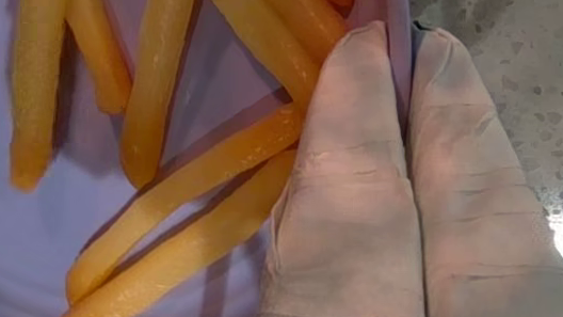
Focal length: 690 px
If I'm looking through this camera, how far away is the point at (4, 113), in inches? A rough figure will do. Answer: 7
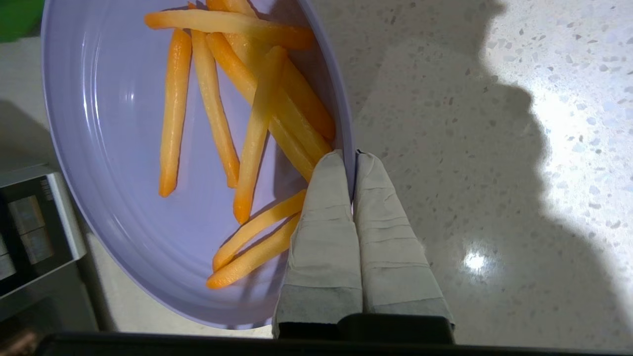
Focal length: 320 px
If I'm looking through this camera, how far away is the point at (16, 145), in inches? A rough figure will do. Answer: 13
